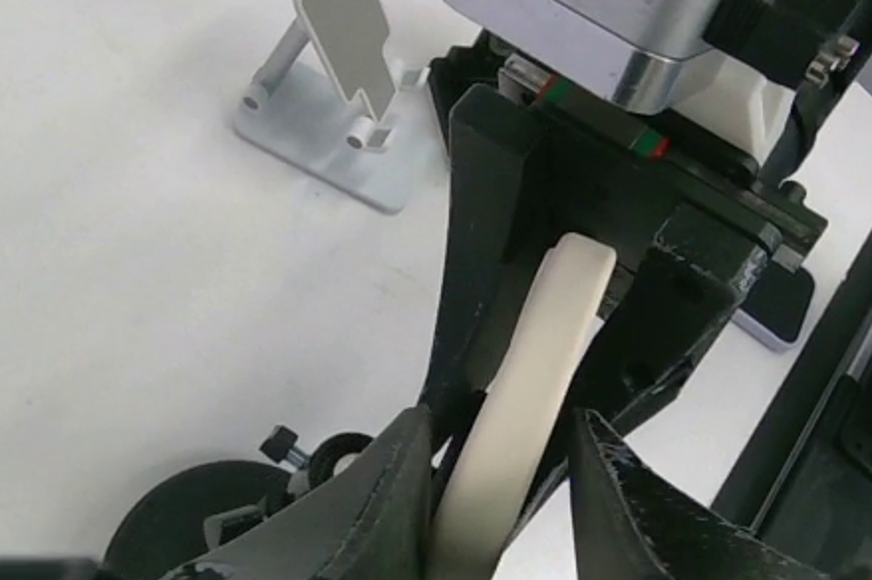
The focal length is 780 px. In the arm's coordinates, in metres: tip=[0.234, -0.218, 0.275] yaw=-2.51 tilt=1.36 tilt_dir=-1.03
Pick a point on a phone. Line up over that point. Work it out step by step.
Phone: at (771, 314)
Where the gripper would land: (500, 425)
Error right in the picture ~ 0.308 m
Error up in the picture ~ 0.204 m
Picture right, in the arm's axes = (cos(yaw), sin(yaw)) = (cos(-2.51), sin(-2.51)) = (-0.807, -0.590)
Picture up, in the arm's axes = (-sin(yaw), cos(yaw)) = (0.590, -0.807)
Move = error right * picture right + error up * picture up = 0.308 * (-0.807, -0.590) + 0.204 * (0.590, -0.807) = (-0.128, -0.346) m
New position = tip + move = (0.234, -0.218) + (-0.128, -0.346) = (0.106, -0.564) m
Distance to move = sqrt((-0.128)**2 + (-0.346)**2) = 0.369 m
Lined up to begin with (within 0.02 m)? 0.369 >= 0.02, so no
